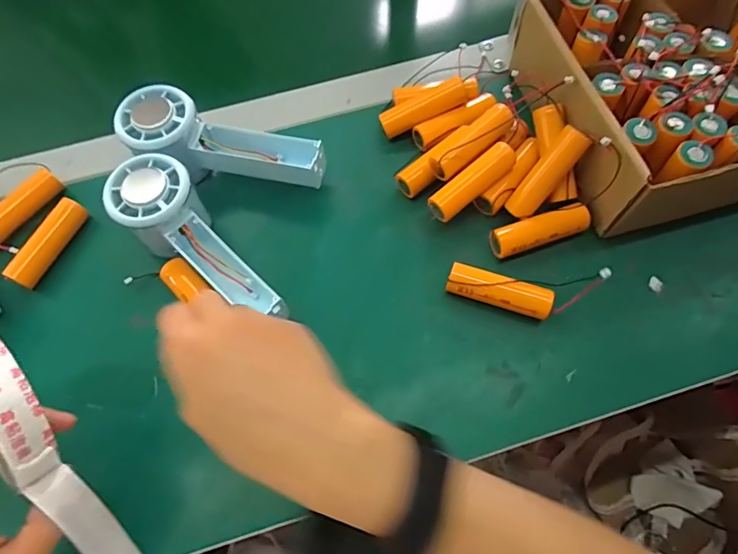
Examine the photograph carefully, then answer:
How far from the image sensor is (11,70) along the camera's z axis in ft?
2.969

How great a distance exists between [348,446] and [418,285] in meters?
0.167

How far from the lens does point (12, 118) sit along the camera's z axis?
976 millimetres

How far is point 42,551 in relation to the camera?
23.4 centimetres

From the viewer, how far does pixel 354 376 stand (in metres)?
0.326

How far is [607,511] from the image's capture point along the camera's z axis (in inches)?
29.02

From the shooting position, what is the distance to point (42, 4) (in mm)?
845

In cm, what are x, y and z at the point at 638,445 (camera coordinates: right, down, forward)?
(43.9, 27.4, 78.4)

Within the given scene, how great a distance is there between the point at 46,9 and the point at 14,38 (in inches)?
3.11

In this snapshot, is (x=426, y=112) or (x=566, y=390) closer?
(x=566, y=390)

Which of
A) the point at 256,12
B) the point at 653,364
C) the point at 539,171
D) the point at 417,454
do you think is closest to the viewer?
the point at 417,454

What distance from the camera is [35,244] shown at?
0.359m

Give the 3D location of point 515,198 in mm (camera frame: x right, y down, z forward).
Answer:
(111, -60, 364)

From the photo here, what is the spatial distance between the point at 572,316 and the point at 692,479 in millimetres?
590

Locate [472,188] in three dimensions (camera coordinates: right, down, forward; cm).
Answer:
(7.6, -6.5, 35.4)

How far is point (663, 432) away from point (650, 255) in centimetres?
57.4

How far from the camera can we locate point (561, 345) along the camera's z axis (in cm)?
33.6

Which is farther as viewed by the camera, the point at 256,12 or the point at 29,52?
the point at 256,12

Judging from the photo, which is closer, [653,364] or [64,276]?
[653,364]

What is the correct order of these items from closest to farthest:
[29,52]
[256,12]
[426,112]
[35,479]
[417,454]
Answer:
[417,454], [35,479], [426,112], [29,52], [256,12]

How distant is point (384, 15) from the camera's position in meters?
1.022

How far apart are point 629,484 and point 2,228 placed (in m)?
0.875

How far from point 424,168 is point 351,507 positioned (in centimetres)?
25.4
